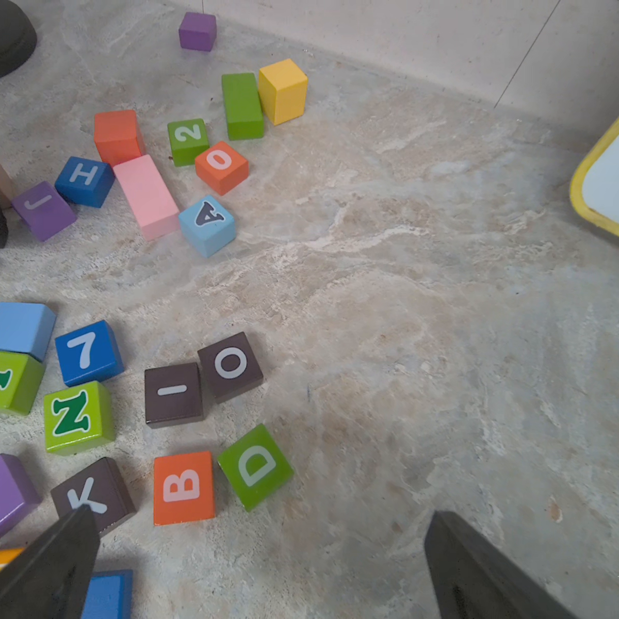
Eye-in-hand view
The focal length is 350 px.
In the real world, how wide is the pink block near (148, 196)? 2.9 centimetres
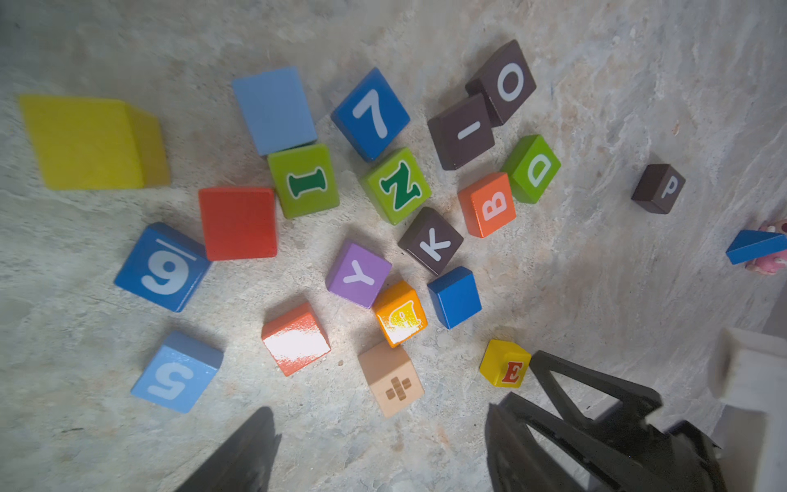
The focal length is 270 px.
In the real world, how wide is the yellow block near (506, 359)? 3.4 centimetres
